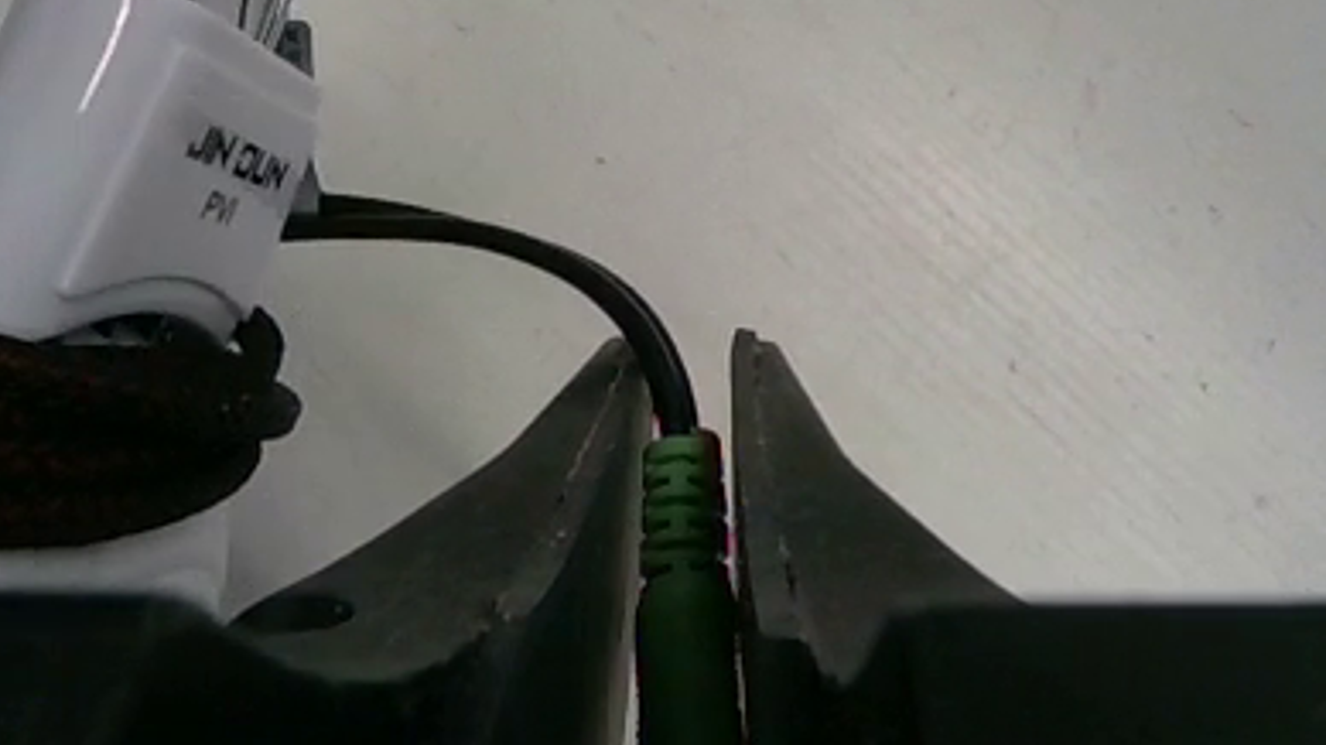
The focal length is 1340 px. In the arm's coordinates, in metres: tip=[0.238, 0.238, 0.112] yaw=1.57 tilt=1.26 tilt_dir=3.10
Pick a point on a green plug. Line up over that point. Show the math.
Green plug: at (688, 586)
Where the gripper would land: (642, 512)
Error right in the picture ≈ -0.001 m
Error up in the picture ≈ -0.026 m
Picture right, in the arm's axes = (cos(yaw), sin(yaw)) = (cos(1.57), sin(1.57)) = (0.001, 1.000)
Picture up, in the arm's axes = (-sin(yaw), cos(yaw)) = (-1.000, 0.001)
Move = error right · picture right + error up · picture up = -0.001 · (0.001, 1.000) + (-0.026) · (-1.000, 0.001) = (0.026, -0.001) m
New position = tip + move = (0.238, 0.238) + (0.026, -0.001) = (0.264, 0.237) m
Length of the move = √(0.026² + (-0.001)²) = 0.026 m
Lined up to begin with (within 0.02 m)? 0.026 ≥ 0.02, so no
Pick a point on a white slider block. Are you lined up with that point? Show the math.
White slider block: at (128, 189)
Where the gripper would land: (642, 512)
Error right in the picture ≈ -0.050 m
Error up in the picture ≈ 0.004 m
Picture right, in the arm's axes = (cos(yaw), sin(yaw)) = (cos(1.57), sin(1.57)) = (0.001, 1.000)
Picture up, in the arm's axes = (-sin(yaw), cos(yaw)) = (-1.000, 0.001)
Move = error right · picture right + error up · picture up = -0.050 · (0.001, 1.000) + 0.004 · (-1.000, 0.001) = (-0.004, -0.050) m
New position = tip + move = (0.238, 0.238) + (-0.004, -0.050) = (0.234, 0.188) m
Length of the move = √((-0.004)² + (-0.050)²) = 0.050 m
Lined up (within 0.02 m)? 0.050 ≥ 0.02, so no
